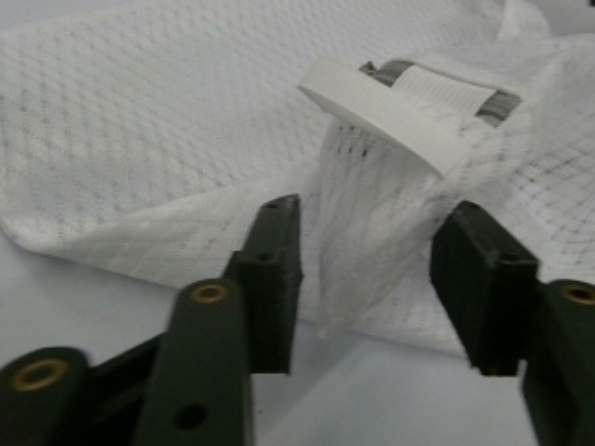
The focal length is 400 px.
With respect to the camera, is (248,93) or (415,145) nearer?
(415,145)

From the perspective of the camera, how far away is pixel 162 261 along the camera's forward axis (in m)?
0.132

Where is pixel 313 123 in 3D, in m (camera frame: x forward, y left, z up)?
(0.173, -0.007, 0.043)

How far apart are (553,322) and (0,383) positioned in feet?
0.273

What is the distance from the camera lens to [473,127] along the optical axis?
0.095 metres

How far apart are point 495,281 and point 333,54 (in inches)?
6.10

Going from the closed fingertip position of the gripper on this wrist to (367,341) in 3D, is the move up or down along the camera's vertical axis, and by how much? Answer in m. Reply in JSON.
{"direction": "down", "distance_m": 0.035}

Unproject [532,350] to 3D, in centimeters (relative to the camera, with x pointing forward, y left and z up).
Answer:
(7.2, -4.4, -2.4)

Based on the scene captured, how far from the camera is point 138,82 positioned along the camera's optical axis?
15.9 cm

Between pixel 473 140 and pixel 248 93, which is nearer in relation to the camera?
pixel 473 140

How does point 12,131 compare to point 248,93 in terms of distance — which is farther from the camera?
point 248,93

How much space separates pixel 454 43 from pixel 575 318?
0.689 feet

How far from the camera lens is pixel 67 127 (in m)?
0.143

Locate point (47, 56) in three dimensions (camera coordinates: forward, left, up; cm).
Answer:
(15.2, 9.1, 6.1)

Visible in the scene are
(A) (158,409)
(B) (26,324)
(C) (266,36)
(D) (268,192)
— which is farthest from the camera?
(C) (266,36)

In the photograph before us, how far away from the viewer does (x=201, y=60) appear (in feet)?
0.562

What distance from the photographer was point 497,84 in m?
0.102

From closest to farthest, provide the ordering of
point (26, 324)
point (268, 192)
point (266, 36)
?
point (26, 324)
point (268, 192)
point (266, 36)

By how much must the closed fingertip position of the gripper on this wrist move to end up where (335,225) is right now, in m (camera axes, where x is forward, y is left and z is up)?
(0.000, 0.008, 0.006)

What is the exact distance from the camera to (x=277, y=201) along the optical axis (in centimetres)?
10.4

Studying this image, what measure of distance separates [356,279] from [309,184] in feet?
0.186

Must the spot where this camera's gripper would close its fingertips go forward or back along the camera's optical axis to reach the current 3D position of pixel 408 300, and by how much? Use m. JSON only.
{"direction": "forward", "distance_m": 0.027}

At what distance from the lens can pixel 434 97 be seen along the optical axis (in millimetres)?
101

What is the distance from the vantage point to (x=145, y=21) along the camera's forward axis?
0.561 feet

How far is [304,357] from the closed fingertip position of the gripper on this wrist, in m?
0.046

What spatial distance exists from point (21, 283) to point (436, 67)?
0.436ft

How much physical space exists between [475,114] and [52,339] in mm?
129
